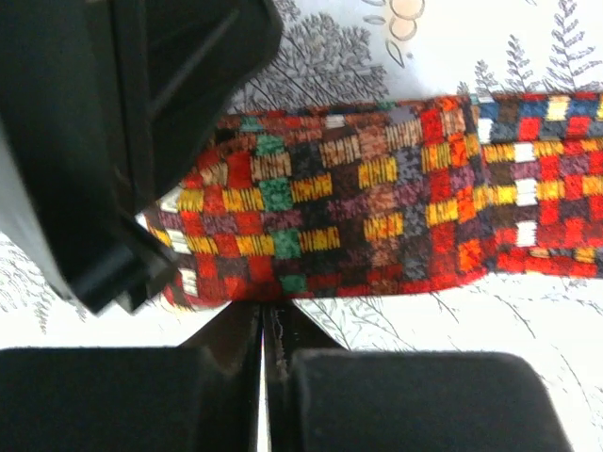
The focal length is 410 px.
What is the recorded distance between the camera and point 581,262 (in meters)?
0.142

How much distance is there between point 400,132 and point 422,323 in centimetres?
8.8

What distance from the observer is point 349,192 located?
0.094 m

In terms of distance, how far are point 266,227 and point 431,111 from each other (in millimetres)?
45

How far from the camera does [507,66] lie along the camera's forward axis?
0.137 meters

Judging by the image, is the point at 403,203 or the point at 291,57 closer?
the point at 403,203

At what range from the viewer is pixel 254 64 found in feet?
0.377

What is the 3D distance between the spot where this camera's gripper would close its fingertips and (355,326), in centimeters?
3.9

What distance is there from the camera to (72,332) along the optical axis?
15.9 centimetres

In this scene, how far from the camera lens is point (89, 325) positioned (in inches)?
6.24

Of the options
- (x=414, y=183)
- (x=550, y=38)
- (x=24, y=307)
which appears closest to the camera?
(x=414, y=183)

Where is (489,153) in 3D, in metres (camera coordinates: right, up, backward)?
(0.059, 0.023, -0.133)

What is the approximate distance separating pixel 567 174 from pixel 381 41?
7.2cm

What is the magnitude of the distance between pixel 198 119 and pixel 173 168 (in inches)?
0.69

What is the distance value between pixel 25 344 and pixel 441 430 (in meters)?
0.185

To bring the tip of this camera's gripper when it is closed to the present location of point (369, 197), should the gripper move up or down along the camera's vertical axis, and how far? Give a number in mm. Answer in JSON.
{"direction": "up", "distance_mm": 27}

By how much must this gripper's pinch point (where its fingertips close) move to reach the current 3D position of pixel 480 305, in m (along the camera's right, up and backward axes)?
(0.078, -0.009, -0.004)

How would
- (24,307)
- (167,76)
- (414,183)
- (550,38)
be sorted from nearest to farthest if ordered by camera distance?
(167,76) < (414,183) < (550,38) < (24,307)

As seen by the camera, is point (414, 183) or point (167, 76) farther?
point (414, 183)

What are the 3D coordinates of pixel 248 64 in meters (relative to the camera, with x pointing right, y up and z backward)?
(-0.015, 0.045, -0.112)

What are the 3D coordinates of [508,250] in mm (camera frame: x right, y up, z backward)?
(68, -8, -140)

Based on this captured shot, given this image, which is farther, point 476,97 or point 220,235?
point 476,97

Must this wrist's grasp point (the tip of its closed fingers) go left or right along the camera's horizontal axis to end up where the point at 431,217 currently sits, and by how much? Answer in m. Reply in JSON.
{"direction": "right", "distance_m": 0.044}

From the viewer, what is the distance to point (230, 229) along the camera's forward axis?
98mm

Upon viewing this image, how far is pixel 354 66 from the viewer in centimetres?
13.8

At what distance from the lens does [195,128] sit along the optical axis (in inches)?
3.89

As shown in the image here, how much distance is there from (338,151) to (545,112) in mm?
82
